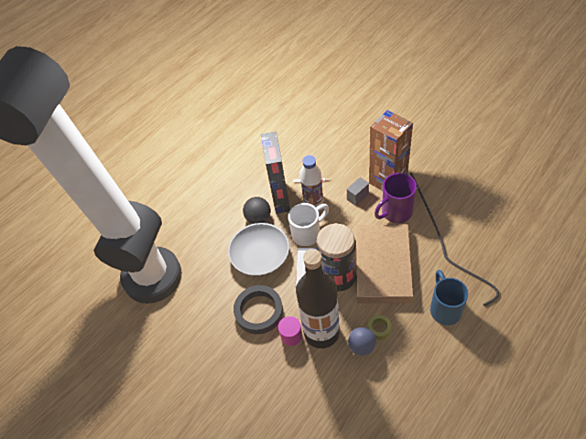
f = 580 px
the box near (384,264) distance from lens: 1.25 m
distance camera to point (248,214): 1.34 m
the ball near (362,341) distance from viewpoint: 1.13 m
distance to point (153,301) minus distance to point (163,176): -0.22 m
